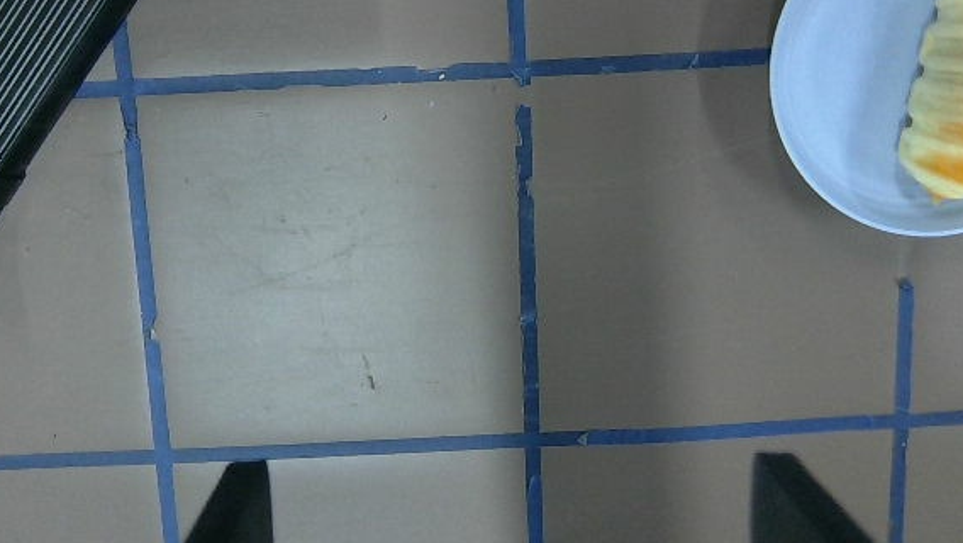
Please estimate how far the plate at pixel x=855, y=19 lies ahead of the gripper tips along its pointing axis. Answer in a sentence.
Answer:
The forward distance from the fingertips along the tool axis to the plate at pixel x=855, y=19 is 331 mm.
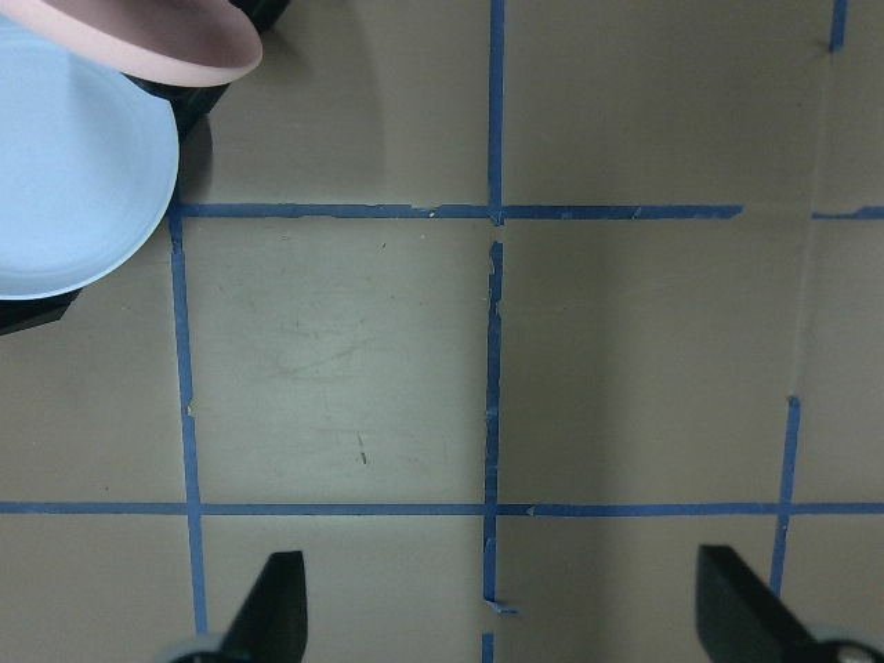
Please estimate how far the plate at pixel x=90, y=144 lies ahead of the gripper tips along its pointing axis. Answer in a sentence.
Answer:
The forward distance from the fingertips along the tool axis to the plate at pixel x=90, y=144 is 309 mm.
